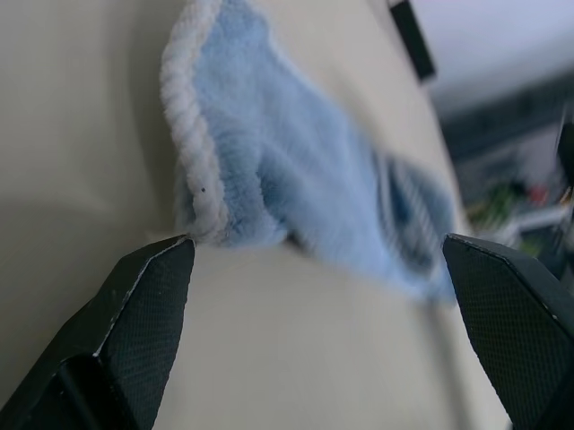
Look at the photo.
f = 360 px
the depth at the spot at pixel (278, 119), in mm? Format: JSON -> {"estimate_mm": 147}
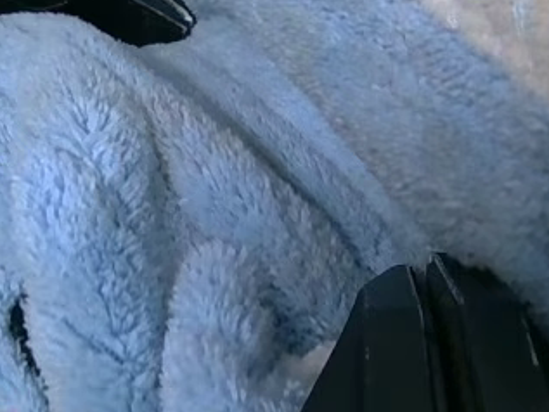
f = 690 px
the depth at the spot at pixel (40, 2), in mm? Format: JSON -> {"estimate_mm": 137}
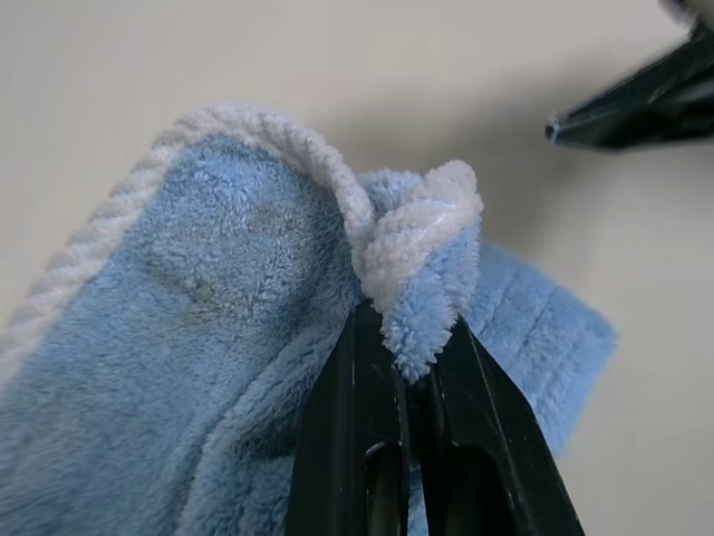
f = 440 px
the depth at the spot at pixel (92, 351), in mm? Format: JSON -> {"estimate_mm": 95}
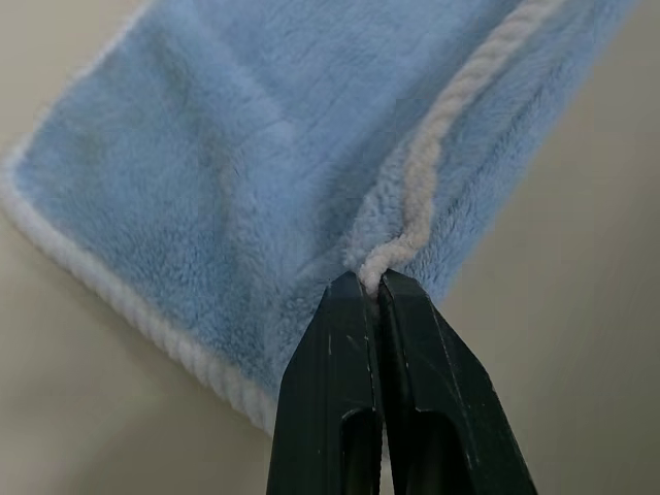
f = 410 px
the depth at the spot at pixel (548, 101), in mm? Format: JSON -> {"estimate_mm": 114}
